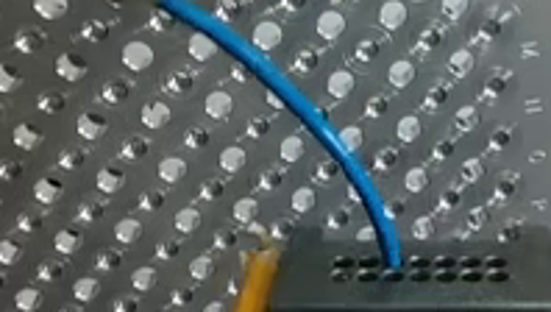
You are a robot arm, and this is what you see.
1. From the camera's point of view, is the point at (146, 146) more than 20 centimetres away? Answer yes or no.
yes
2. Which of these two is further from the camera: the point at (40, 37), the orange-sided black block @ (424, 305)?
the point at (40, 37)
3. Which sits closer to the camera, the point at (90, 135) or the point at (374, 282), in this frame?
the point at (374, 282)
4. Which of these is closer to the viewer: the point at (6, 149) or the point at (541, 279)?
the point at (541, 279)
5. From where this photo was taken, how far away is the point at (505, 135)?
28.0 centimetres
6. how far apart the orange-sided black block @ (424, 305) and the point at (40, 37)
19.0 centimetres
